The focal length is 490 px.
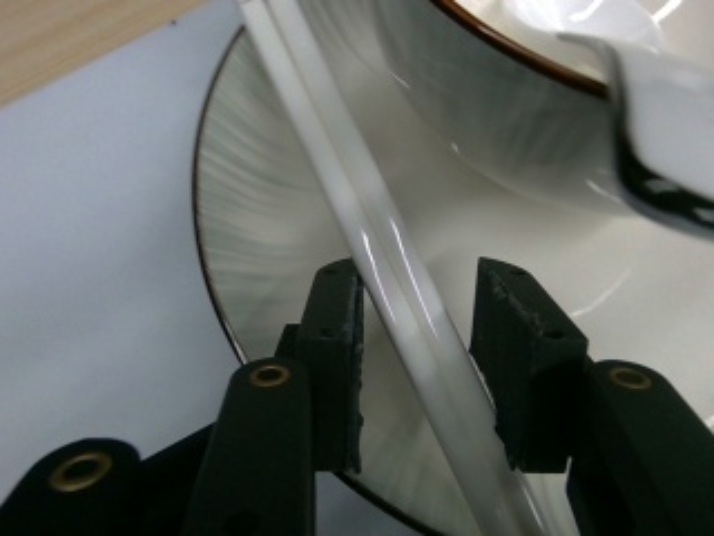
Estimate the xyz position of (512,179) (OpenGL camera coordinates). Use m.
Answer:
(0.032, 0.018, -0.098)

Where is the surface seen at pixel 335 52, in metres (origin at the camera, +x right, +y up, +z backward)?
(-0.006, 0.065, -0.146)

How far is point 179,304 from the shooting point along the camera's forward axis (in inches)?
5.32

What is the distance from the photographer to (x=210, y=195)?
0.112 meters

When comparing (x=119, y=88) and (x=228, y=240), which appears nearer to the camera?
(x=228, y=240)

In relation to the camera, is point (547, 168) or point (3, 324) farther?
point (3, 324)

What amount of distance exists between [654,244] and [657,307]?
0.062 ft

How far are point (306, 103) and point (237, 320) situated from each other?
4.7cm

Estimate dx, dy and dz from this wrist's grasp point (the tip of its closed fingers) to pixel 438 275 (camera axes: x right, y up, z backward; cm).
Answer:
(0.8, 0.5, -1.8)

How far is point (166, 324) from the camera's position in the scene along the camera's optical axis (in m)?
0.133

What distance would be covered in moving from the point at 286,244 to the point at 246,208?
14mm

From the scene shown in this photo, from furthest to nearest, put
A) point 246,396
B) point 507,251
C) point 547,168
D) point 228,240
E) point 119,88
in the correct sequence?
1. point 119,88
2. point 507,251
3. point 228,240
4. point 547,168
5. point 246,396

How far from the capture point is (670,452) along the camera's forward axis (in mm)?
51

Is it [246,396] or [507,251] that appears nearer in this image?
[246,396]

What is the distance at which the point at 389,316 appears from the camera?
91 mm

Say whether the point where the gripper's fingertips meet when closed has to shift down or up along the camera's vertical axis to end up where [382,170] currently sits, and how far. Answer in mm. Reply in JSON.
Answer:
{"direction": "up", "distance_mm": 36}

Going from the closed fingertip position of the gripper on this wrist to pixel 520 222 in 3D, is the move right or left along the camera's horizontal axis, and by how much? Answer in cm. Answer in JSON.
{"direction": "right", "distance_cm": 3.2}

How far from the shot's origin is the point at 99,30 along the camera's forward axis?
19.2 cm

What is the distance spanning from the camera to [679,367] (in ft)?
0.389

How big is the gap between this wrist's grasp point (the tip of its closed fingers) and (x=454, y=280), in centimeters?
2.2

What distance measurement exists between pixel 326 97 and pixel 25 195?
10.4 cm

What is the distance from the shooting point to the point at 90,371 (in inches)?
5.11

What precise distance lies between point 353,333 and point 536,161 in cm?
4.5

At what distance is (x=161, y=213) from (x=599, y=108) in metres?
0.120

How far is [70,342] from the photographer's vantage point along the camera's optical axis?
133mm

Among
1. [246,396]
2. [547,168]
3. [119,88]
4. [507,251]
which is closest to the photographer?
[246,396]

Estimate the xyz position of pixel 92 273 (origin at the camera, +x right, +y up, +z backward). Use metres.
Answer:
(-0.074, -0.002, -0.139)
